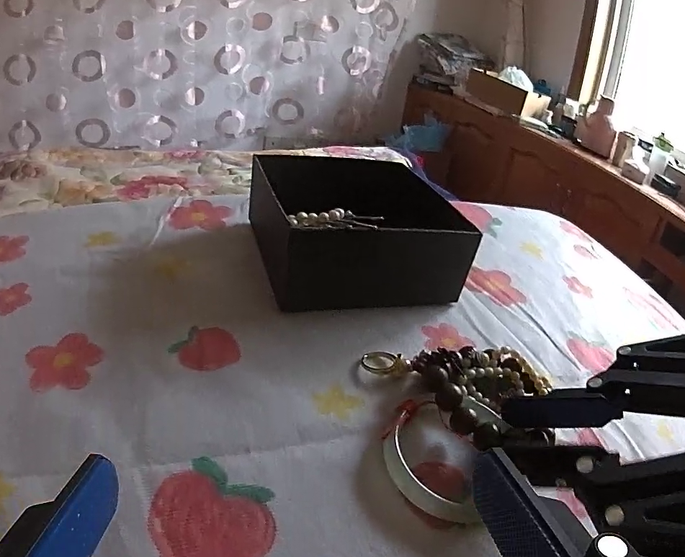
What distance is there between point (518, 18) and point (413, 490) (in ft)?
7.72

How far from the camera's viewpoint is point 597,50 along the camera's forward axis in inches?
64.19

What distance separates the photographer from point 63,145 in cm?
168.0

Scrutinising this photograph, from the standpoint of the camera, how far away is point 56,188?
3.032ft

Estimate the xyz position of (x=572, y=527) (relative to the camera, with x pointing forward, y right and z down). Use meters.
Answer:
(0.070, 0.048, 0.048)

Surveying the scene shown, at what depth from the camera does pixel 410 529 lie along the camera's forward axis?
0.16m

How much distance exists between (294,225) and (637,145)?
1753 mm

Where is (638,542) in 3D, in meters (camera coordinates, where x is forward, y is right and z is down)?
(0.100, 0.099, 0.079)

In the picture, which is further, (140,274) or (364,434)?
(140,274)

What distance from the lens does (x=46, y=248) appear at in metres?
0.28

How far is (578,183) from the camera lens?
1.41m

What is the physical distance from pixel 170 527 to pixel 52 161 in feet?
4.10

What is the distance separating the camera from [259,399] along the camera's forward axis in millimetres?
201

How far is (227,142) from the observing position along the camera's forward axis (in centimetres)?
203.9

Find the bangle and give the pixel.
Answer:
[431,501]

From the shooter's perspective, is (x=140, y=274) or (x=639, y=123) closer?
(x=140, y=274)

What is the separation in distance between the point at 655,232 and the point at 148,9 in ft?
6.87

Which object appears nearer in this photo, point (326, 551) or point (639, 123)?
point (326, 551)
